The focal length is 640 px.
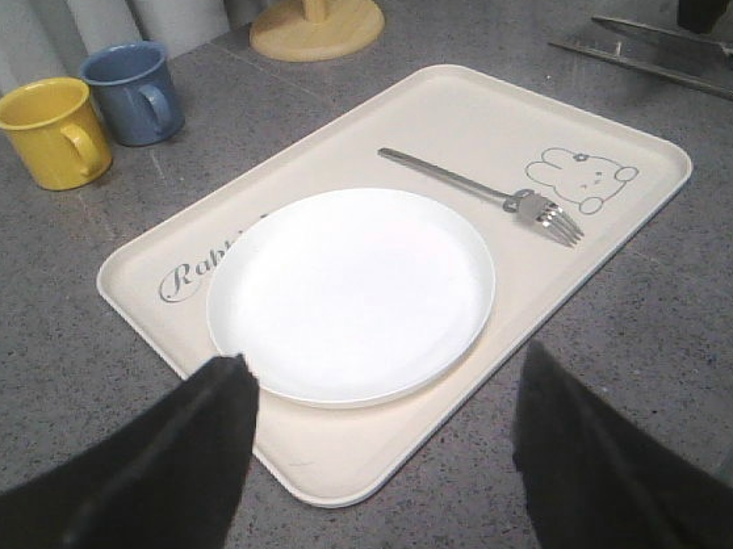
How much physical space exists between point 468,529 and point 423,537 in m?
0.022

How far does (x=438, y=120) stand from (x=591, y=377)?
28.4 cm

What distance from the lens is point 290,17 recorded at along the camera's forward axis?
72.3 centimetres

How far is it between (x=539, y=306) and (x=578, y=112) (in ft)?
0.703

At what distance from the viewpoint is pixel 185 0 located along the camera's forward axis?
2.253ft

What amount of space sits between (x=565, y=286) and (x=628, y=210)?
9.1 cm

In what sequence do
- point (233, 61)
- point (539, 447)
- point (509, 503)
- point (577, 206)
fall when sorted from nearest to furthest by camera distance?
point (539, 447), point (509, 503), point (577, 206), point (233, 61)

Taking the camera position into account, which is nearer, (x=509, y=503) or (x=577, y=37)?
(x=509, y=503)

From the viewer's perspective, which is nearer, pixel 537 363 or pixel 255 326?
pixel 537 363

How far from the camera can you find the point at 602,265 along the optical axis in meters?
0.426

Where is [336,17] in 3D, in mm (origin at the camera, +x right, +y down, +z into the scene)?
(-33, -285, 711)

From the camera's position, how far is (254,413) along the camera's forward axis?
0.123 m

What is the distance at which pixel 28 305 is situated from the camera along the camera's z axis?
1.521ft

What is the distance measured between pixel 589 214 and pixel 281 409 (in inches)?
10.03

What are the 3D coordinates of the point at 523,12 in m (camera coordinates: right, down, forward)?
(0.171, -0.286, 0.694)

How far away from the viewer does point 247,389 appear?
0.119 meters

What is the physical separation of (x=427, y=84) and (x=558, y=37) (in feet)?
0.510

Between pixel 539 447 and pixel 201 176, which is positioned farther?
pixel 201 176

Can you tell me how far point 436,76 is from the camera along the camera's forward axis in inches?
23.98

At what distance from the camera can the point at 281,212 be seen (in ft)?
1.535

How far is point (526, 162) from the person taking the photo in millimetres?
508

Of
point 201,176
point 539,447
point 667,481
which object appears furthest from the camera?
point 201,176

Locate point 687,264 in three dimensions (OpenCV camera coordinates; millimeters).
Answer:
(210, -7, 419)
